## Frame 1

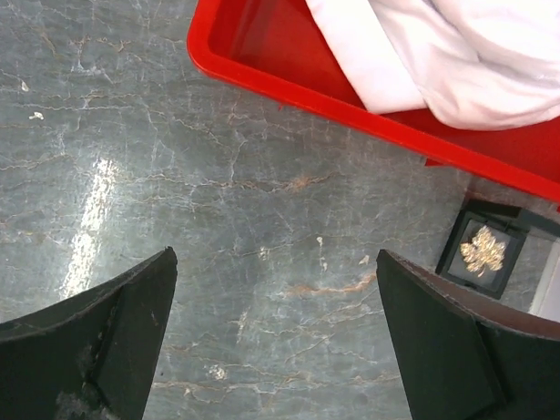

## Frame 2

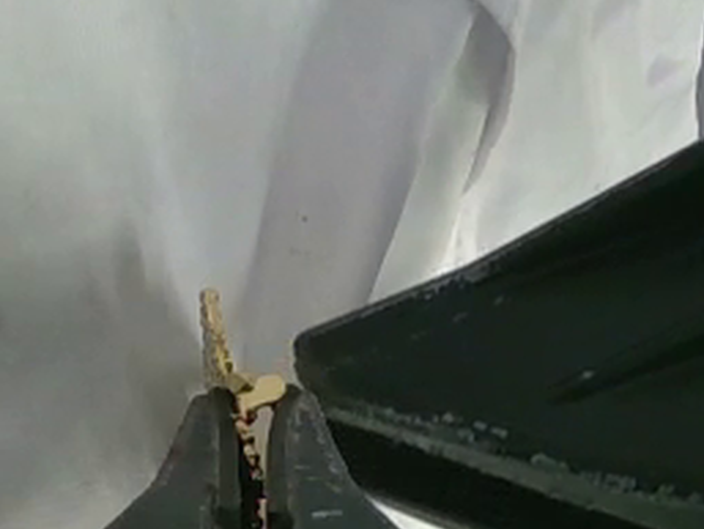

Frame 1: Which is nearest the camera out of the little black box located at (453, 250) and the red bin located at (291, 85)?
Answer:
The red bin
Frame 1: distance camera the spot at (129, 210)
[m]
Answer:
0.311m
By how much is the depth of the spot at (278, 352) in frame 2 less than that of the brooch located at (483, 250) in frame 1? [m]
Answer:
0.140m
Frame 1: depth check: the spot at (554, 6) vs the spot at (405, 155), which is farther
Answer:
The spot at (405, 155)
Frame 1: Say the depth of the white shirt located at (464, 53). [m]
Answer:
0.289m
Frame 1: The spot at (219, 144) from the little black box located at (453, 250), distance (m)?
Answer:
0.241m
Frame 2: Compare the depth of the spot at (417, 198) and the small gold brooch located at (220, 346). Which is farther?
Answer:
The spot at (417, 198)
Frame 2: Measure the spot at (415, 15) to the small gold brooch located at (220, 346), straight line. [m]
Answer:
0.104m
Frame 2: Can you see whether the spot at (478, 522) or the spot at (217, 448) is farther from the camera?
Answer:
The spot at (478, 522)
